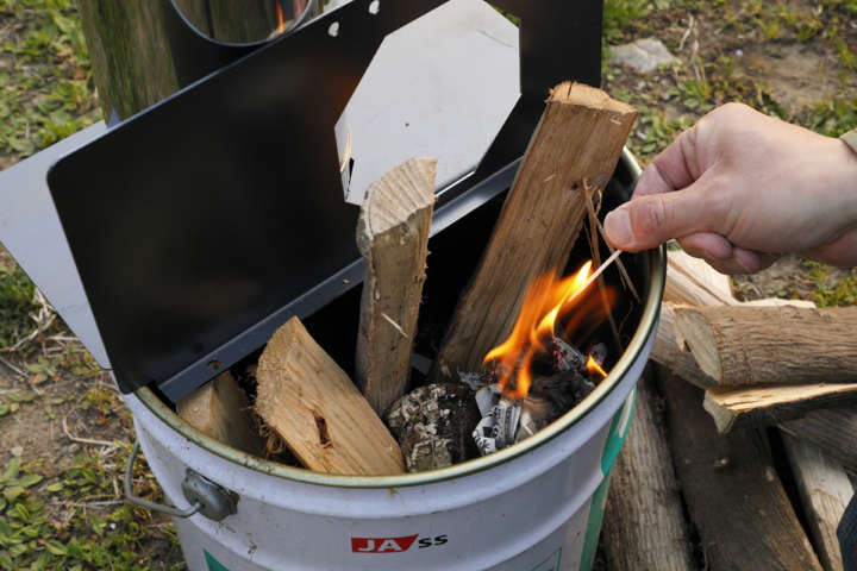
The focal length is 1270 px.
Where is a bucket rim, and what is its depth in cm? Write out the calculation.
Pixel: (465, 465)
Edges: (208, 451), (651, 333)
Apparent size = √((651 - 208)² + (451 - 333)²) = 458 px
Physical size ≈ 23.4 cm
Depth = focal length × physical size / apparent size = 1270 × 23.4 / 458 = 64.9 cm
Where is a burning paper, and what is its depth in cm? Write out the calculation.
Pixel: (535, 368)
Edges: (487, 453), (589, 263)
Apparent size = √((589 - 487)² + (453 - 263)²) = 216 px
Physical size ≈ 13.2 cm
Depth = focal length × physical size / apparent size = 1270 × 13.2 / 216 = 77.6 cm
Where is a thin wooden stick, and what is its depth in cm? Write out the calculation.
Pixel: (599, 262)
Edges: (583, 180), (619, 347)
Apparent size = √((619 - 583)² + (347 - 180)²) = 171 px
Physical size ≈ 10.5 cm
Depth = focal length × physical size / apparent size = 1270 × 10.5 / 171 = 78.0 cm
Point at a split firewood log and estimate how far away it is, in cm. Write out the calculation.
Pixel: (538, 218)
Edges: (450, 377), (605, 94)
Apparent size = √((605 - 450)² + (377 - 94)²) = 323 px
Physical size ≈ 19.3 cm
Depth = focal length × physical size / apparent size = 1270 × 19.3 / 323 = 75.9 cm
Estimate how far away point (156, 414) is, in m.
0.665
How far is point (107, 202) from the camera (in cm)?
62.6
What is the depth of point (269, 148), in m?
0.687
